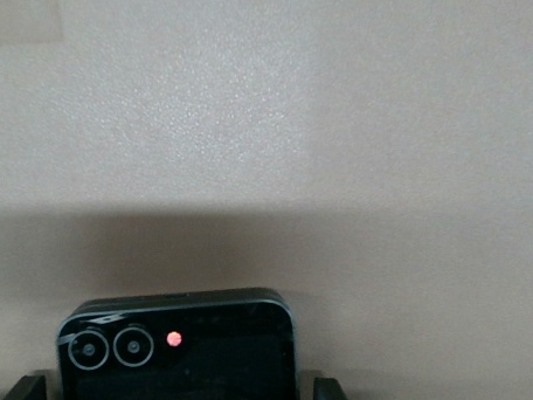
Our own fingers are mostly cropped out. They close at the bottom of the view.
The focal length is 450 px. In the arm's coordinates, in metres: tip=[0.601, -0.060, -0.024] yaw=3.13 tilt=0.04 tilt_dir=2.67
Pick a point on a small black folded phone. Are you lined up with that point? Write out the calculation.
Small black folded phone: pixel (178, 381)
Spot straight below the gripper: (180, 388)
Gap right in the picture ≈ 0.001 m
Gap up in the picture ≈ 0.019 m
Picture right, in the arm's axes = (cos(yaw), sin(yaw)) = (cos(3.13), sin(3.13)) = (-1.000, 0.012)
Picture up, in the arm's axes = (-sin(yaw), cos(yaw)) = (-0.012, -1.000)
Move = gap right · picture right + gap up · picture up = 0.001 · (-1.000, 0.012) + 0.019 · (-0.012, -1.000) = (-0.001, -0.019) m
Goal = tip + move = (0.601, -0.060) + (-0.001, -0.019) = (0.600, -0.079) m
Length of the move = √((-0.001)² + (-0.019)²) = 0.019 m
Lined up (within 0.02 m)? 0.019 < 0.02, so yes
